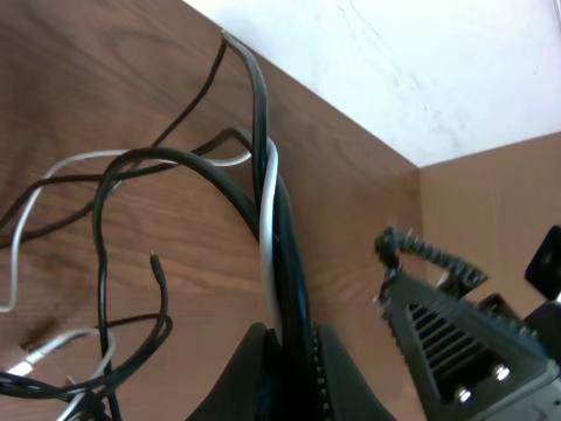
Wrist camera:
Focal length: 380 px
Query: Which object has the greater depth, the spot at (477,381) or the spot at (82,358)? Return JSON.
Result: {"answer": "spot at (82,358)"}
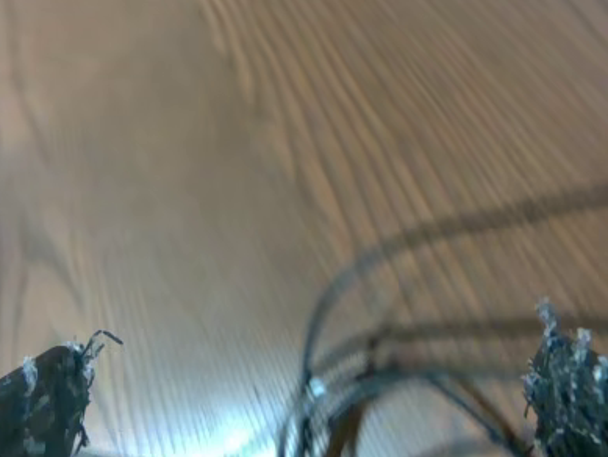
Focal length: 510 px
Query: Which object has the greater depth, the spot at (103,448) or the spot at (7,93)? Return JSON.
Result: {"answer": "spot at (7,93)"}
